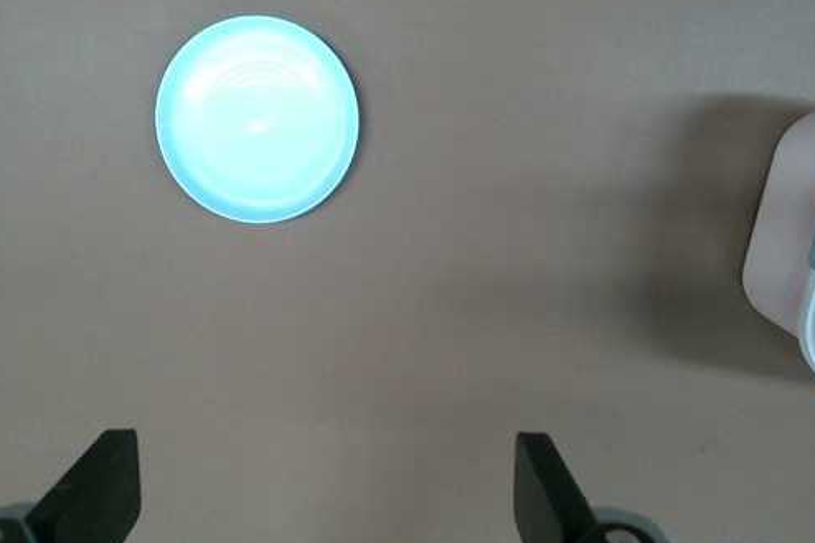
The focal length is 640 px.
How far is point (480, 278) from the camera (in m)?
0.61
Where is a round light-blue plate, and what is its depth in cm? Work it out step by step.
Position in the image: (256, 119)
Endpoints: (257, 17), (257, 223)
Size in pixels = 223 - 17 = 206 px
Real size ~ 18.5 cm
Depth = focal length * real size / size in pixels = 640 * 18.5 / 206 = 57.5 cm
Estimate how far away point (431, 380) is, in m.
0.63
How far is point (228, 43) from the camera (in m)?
0.57
